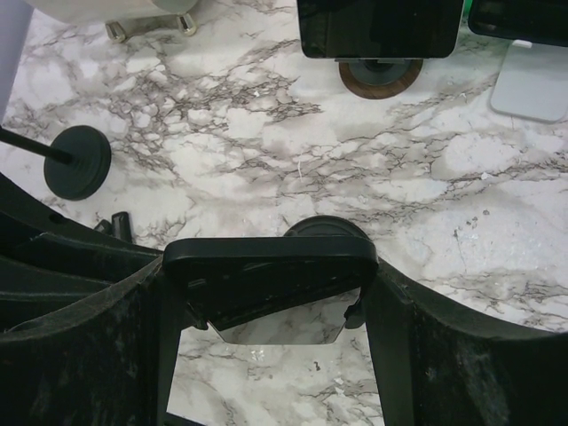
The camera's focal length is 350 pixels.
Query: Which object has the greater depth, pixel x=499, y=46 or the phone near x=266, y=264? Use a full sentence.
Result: In this photo, of pixel x=499, y=46 and the phone near x=266, y=264, the more distant one is pixel x=499, y=46.
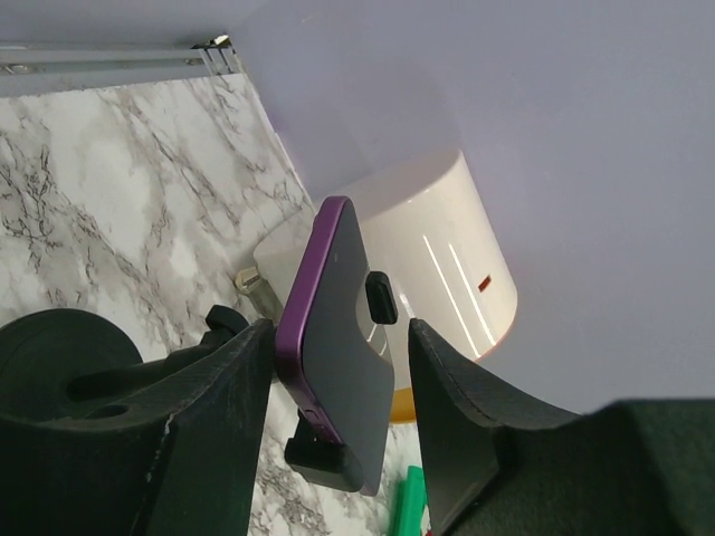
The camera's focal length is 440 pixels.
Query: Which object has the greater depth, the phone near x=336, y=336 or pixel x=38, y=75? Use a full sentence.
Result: In this photo, of the phone near x=336, y=336 and pixel x=38, y=75, the more distant one is pixel x=38, y=75.
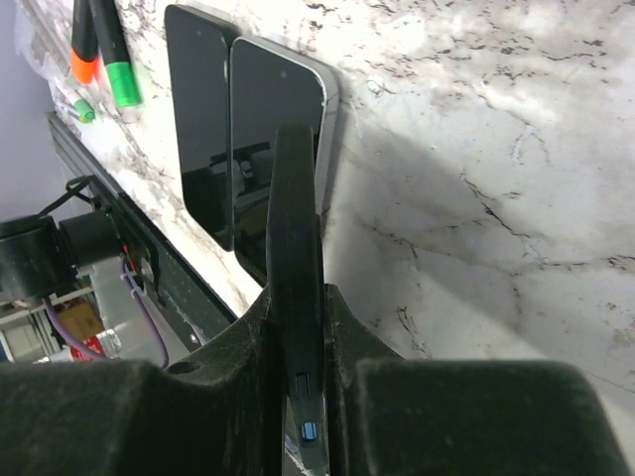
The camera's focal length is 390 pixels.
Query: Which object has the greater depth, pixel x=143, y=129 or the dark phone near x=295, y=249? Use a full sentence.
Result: In this photo, of pixel x=143, y=129 and the dark phone near x=295, y=249, the more distant one is pixel x=143, y=129.
